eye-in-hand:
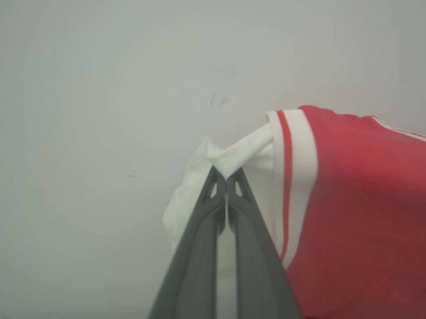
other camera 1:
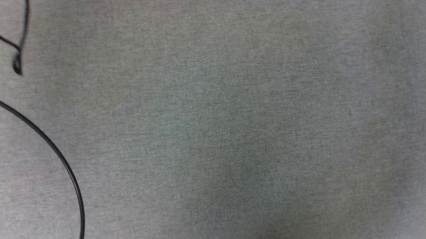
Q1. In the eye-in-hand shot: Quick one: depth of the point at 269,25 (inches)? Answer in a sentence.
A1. The camera is separated from the point at 269,25 by 8.8 inches.

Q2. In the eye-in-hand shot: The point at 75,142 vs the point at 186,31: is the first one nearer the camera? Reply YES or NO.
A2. NO

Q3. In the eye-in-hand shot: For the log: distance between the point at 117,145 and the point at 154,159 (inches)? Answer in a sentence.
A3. The real-world distance between the point at 117,145 and the point at 154,159 is approximately 1.9 inches.

